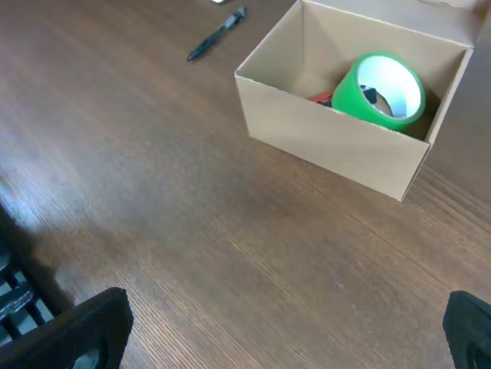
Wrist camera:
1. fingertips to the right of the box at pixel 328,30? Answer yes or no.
No.
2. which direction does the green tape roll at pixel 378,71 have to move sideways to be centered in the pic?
Left.
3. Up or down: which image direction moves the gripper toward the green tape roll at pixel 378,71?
Up.
